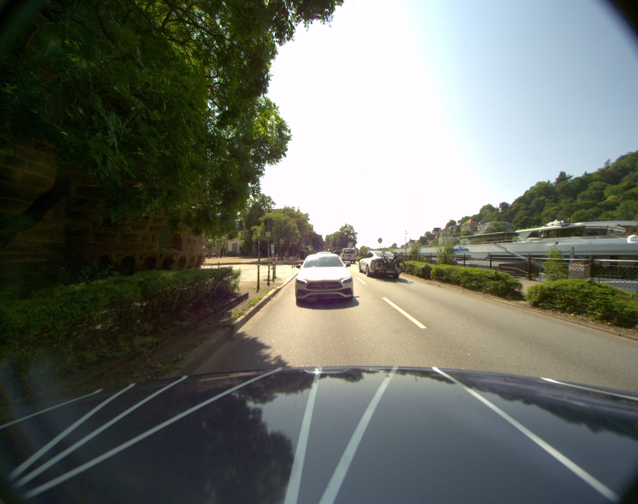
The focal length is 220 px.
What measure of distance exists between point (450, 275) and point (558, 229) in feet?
61.9

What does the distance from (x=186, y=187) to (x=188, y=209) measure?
28cm

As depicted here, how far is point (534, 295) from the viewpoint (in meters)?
6.27

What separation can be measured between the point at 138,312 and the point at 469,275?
33.9 feet

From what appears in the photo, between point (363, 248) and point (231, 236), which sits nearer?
point (231, 236)

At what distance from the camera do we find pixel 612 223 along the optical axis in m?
17.8

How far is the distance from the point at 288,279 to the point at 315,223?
1583 inches

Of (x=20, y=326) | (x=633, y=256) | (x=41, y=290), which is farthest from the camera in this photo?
(x=633, y=256)

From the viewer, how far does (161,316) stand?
3553 mm

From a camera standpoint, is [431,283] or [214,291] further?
[431,283]

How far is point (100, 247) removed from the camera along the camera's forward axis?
854cm

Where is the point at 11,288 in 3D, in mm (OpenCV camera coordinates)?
(-8906, 973, 6464)

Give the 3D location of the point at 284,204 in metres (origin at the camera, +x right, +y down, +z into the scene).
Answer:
(-5.92, -8.36, 37.50)

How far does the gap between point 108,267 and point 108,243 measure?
76.9 inches

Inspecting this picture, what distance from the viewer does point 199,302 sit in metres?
4.55

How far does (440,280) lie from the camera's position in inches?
452

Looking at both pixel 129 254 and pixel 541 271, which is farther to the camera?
pixel 541 271

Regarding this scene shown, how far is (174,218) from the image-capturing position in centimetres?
266

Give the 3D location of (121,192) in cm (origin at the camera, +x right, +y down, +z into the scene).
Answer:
(-190, -59, 214)

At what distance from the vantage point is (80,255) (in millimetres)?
8244

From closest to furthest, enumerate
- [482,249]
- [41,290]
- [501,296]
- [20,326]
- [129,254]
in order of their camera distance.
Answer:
[20,326], [41,290], [501,296], [129,254], [482,249]

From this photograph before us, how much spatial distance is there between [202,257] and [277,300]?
7.19 metres

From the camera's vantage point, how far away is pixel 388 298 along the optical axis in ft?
25.8
